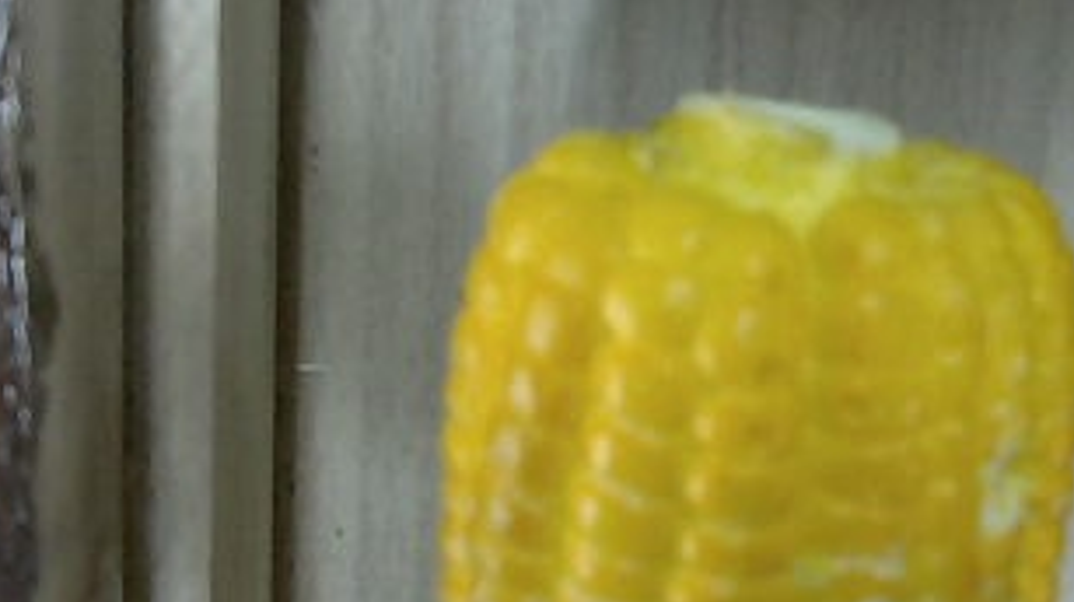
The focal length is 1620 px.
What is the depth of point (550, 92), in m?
0.205
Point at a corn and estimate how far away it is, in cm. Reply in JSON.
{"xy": [767, 351], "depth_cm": 12.0}
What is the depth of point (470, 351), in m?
0.132
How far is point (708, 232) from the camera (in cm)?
12.4
